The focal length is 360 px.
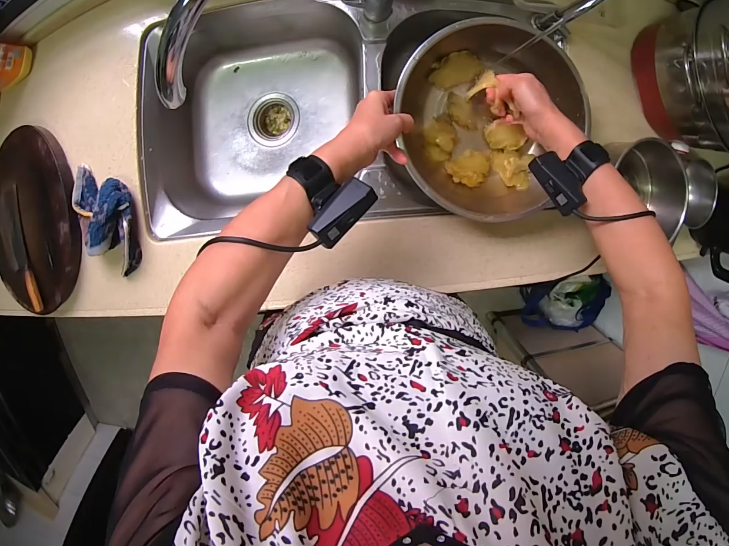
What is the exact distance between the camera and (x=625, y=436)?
0.176 meters

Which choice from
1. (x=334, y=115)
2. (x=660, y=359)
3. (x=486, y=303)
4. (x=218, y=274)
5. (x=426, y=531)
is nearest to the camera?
(x=426, y=531)

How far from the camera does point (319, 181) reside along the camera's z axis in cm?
35.4

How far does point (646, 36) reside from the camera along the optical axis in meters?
0.392

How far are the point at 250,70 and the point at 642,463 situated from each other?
0.821 metres

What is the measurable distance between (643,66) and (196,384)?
0.745 metres

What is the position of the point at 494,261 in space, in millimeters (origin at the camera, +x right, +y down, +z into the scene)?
(213, -18, 570)

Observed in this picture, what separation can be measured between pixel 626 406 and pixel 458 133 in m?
0.421

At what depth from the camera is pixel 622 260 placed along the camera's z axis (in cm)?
31.1

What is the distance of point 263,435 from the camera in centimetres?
19.1

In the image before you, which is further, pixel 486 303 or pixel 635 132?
pixel 486 303

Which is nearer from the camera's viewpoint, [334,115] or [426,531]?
[426,531]

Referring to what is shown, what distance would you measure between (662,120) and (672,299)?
39.1cm

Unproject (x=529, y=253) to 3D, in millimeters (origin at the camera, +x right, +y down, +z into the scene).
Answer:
(272, -32, 558)

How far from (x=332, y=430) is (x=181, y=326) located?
0.519 feet

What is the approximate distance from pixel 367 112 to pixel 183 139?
427mm

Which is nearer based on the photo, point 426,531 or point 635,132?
point 426,531

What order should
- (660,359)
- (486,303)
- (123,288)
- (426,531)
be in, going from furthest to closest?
(486,303) → (123,288) → (660,359) → (426,531)

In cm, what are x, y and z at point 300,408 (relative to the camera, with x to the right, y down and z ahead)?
(-4.2, 8.2, 21.1)

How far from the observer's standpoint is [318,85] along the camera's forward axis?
0.646m

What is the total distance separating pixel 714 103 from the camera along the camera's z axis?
28.3 cm

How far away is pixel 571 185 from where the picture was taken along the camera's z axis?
330 mm

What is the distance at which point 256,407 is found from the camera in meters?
0.213
